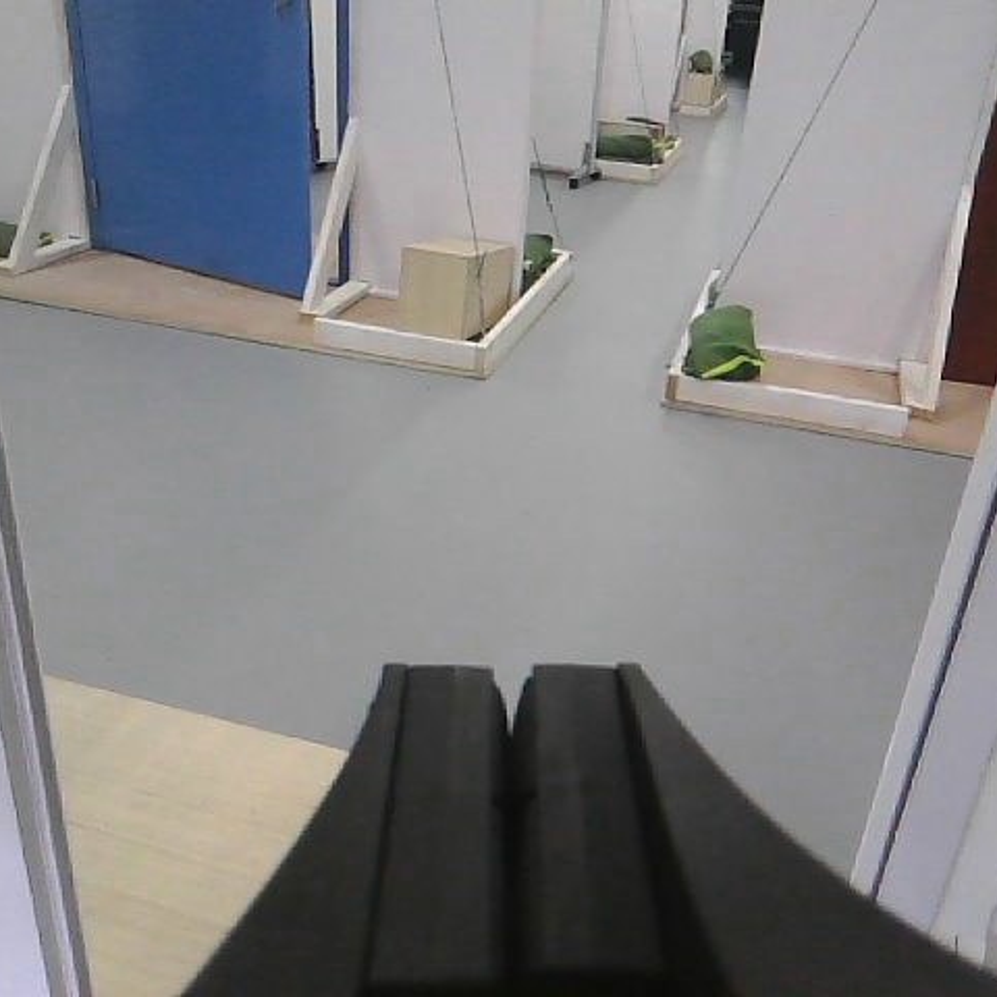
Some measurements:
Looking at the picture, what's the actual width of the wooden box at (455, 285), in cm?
29.3 centimetres or so.
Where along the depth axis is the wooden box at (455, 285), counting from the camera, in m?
About 2.931 metres.
